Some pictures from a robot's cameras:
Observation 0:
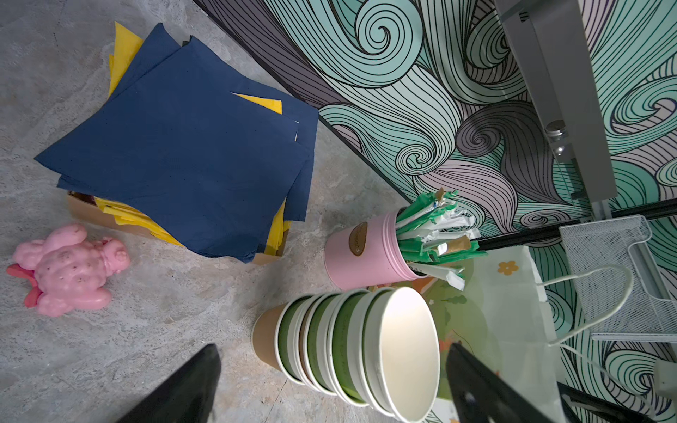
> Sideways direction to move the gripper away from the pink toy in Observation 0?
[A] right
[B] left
[A] right
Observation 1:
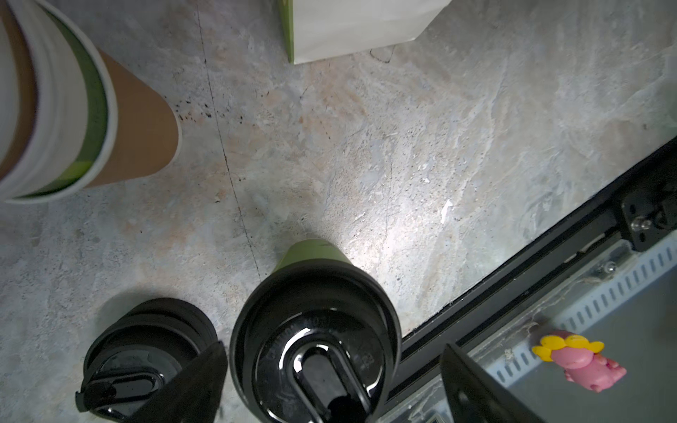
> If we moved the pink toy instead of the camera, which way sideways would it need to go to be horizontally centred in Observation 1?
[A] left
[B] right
[A] left
